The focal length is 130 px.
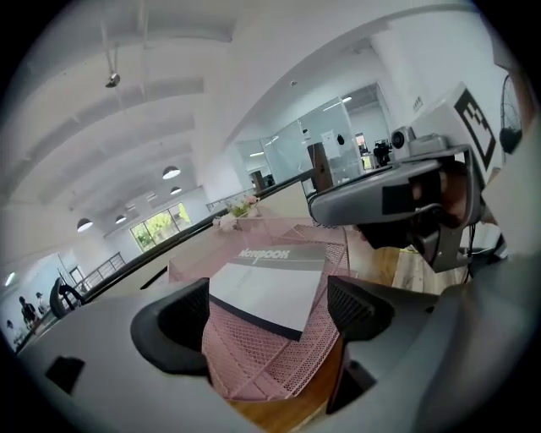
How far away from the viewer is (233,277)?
208 millimetres

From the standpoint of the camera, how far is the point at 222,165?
3340 millimetres

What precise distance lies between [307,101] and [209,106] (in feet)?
7.781

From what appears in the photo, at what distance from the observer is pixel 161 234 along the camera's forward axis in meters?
4.656

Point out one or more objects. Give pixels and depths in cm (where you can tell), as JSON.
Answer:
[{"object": "pink mesh", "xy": [253, 363]}, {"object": "notebook", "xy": [271, 284], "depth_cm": 17.2}]

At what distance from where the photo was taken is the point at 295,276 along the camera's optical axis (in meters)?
0.172

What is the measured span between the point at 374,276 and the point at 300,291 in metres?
0.337

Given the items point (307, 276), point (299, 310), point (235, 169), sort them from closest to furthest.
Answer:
point (299, 310) < point (307, 276) < point (235, 169)

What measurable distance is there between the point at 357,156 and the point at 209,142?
3.764 metres

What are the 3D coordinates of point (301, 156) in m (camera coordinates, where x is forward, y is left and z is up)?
(3.502, -0.882, 1.773)

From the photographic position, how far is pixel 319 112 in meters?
2.521

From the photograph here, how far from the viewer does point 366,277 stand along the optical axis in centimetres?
32.1

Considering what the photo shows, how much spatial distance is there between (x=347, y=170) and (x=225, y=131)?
9.740 ft

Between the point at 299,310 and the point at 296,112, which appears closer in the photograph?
the point at 299,310

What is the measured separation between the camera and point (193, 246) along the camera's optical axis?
0.307m

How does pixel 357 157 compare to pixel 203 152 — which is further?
pixel 203 152

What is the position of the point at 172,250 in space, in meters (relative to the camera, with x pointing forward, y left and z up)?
(0.472, 0.439, -0.153)

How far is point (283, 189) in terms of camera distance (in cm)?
88.5
